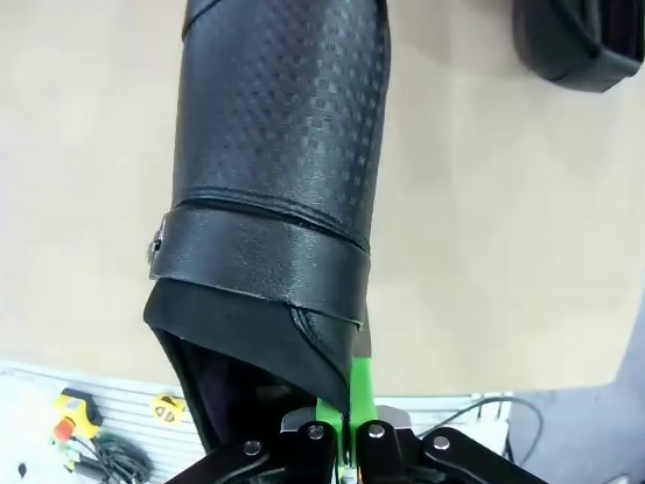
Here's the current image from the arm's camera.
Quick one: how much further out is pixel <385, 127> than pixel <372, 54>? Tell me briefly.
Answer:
Just about 174 mm.
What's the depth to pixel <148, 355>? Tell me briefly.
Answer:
Somewhere near 428 mm.
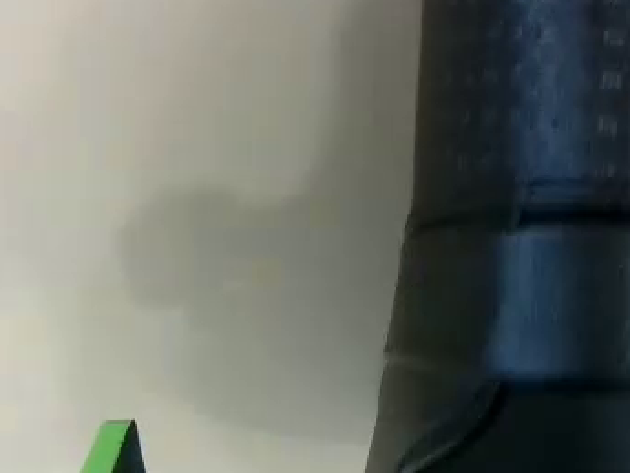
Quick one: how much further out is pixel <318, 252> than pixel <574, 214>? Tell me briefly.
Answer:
Just about 96 mm.
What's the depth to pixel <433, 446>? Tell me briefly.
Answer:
Somewhere near 93 mm.
